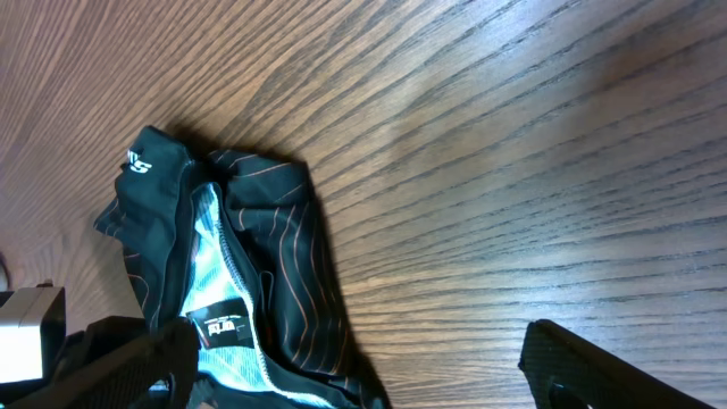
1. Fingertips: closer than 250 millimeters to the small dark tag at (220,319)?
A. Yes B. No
A. Yes
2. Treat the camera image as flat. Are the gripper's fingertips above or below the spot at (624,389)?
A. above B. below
A. above
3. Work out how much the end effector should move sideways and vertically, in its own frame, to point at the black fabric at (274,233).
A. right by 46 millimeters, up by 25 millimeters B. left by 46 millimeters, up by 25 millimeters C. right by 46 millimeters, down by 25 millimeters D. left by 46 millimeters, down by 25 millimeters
D. left by 46 millimeters, down by 25 millimeters
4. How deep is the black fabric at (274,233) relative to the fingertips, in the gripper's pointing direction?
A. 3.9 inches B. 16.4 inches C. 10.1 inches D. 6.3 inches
A. 3.9 inches
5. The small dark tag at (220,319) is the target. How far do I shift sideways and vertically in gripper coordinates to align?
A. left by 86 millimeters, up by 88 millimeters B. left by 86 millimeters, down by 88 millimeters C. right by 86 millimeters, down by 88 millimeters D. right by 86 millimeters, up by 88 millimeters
B. left by 86 millimeters, down by 88 millimeters
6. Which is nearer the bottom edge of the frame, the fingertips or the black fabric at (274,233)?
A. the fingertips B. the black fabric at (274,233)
A. the fingertips
